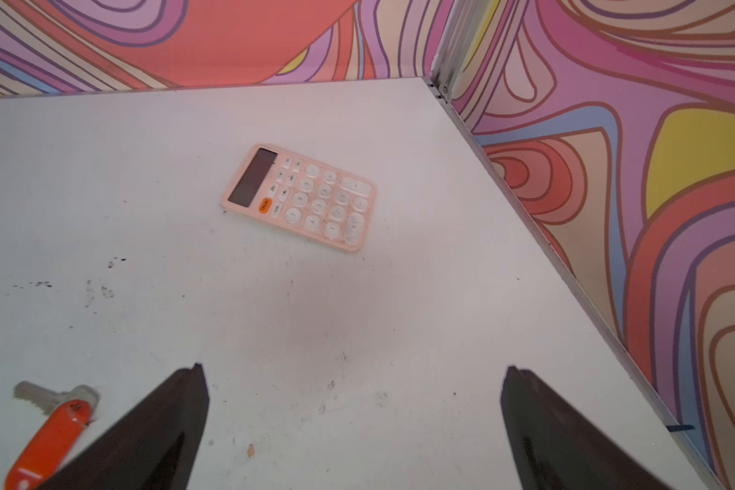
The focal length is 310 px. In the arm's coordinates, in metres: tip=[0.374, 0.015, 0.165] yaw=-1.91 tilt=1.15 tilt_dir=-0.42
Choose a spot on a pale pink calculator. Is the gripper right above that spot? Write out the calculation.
Pale pink calculator: pixel (295, 192)
Where the gripper would land: (323, 439)
Gap right in the picture ≈ -0.045 m
Gap up in the picture ≈ 0.190 m
Picture right, in the arm's axes = (cos(yaw), sin(yaw)) = (cos(-1.91), sin(-1.91)) = (-0.333, -0.943)
Picture up, in the arm's axes = (-sin(yaw), cos(yaw)) = (0.943, -0.333)
Move = gap right * picture right + gap up * picture up = -0.045 * (-0.333, -0.943) + 0.190 * (0.943, -0.333) = (0.194, -0.021) m
New position = tip + move = (0.374, 0.015) + (0.194, -0.021) = (0.568, -0.006) m
Length of the move = sqrt(0.194^2 + (-0.021)^2) = 0.195 m
Lined up (within 0.02 m)? 0.195 >= 0.02, so no
